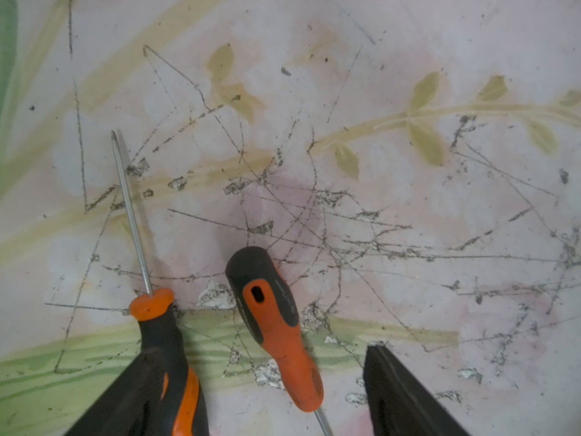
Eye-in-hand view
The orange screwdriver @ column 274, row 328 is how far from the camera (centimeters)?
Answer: 13.5
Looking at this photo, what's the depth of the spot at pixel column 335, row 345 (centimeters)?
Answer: 17.2
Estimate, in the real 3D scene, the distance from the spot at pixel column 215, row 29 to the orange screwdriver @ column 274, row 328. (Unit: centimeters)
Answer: 13.9
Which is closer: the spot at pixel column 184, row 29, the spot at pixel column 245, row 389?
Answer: spot at pixel column 184, row 29
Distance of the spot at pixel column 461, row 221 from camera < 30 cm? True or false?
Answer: true
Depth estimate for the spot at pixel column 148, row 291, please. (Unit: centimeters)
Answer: 13.2
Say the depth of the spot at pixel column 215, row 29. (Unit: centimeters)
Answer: 14.0
